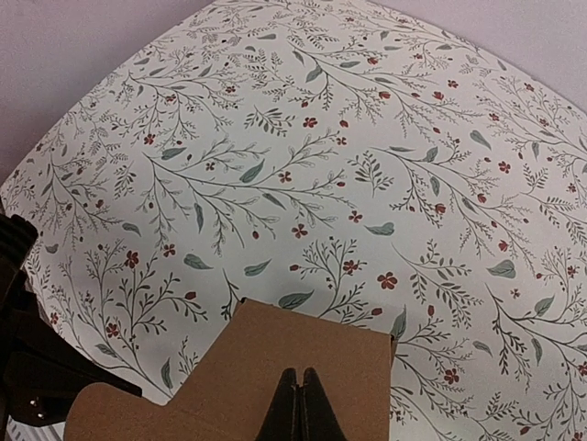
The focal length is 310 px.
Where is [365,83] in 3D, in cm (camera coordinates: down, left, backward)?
(-17.7, -9.2, -37.6)

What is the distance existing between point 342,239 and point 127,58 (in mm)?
559

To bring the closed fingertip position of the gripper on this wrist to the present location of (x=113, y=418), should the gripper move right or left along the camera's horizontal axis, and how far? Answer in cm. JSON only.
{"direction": "left", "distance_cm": 8.2}

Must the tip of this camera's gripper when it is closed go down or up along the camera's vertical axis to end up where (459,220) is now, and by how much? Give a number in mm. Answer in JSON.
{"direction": "up", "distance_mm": 50}

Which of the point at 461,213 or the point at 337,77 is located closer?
the point at 461,213

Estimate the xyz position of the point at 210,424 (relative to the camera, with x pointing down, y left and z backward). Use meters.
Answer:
(0.088, 0.036, -0.112)

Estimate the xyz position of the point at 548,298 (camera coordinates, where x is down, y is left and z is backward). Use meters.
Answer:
(0.080, -0.256, -0.236)

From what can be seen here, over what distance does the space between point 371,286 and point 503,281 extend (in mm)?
134

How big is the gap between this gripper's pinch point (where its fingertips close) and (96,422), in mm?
96

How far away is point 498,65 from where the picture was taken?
383mm

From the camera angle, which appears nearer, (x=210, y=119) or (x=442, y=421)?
(x=442, y=421)

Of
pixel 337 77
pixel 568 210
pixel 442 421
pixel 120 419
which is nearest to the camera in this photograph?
pixel 120 419

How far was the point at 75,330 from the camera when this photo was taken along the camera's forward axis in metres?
0.267

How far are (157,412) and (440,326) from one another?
0.755 feet

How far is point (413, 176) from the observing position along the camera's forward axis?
0.309m

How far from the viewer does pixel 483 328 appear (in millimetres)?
236

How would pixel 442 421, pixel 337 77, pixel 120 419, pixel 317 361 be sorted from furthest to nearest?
pixel 337 77 > pixel 442 421 > pixel 317 361 > pixel 120 419

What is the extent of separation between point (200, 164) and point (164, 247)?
0.102 metres

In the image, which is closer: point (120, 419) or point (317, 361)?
point (120, 419)

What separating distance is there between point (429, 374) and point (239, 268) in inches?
7.67

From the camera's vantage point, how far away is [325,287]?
0.884ft

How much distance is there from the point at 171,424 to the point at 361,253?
0.214 m

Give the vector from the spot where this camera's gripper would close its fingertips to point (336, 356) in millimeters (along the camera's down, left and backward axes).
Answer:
(25, -22, -71)

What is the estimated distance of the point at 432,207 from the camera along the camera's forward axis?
0.959 feet

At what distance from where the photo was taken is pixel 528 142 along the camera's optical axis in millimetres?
316

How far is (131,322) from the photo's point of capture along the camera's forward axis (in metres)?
0.269

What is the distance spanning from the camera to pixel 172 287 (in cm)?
28.2
